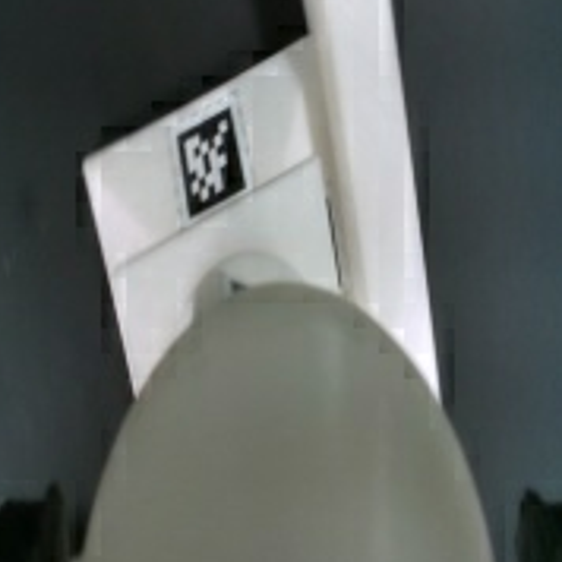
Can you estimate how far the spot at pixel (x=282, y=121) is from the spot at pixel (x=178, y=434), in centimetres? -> approx 11.5 cm
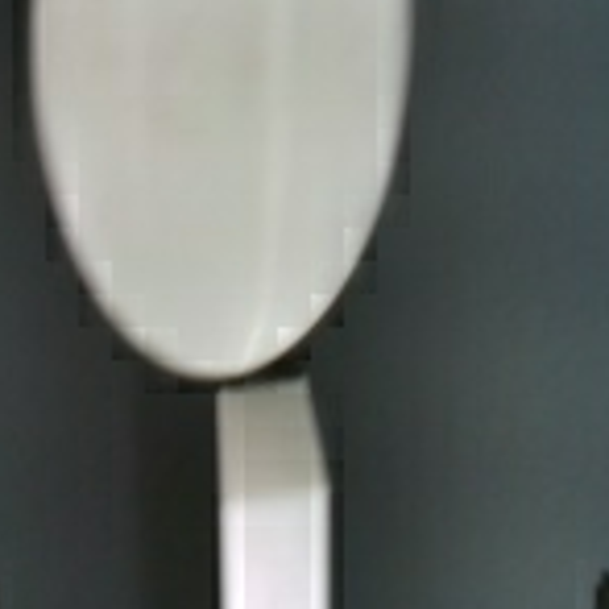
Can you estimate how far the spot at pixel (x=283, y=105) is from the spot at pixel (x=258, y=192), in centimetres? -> approx 0.8 cm
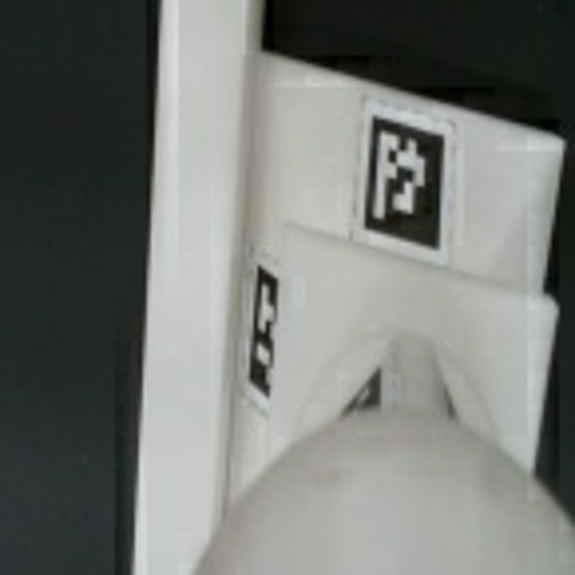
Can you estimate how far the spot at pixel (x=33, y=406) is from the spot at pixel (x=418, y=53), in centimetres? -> approx 13.3 cm
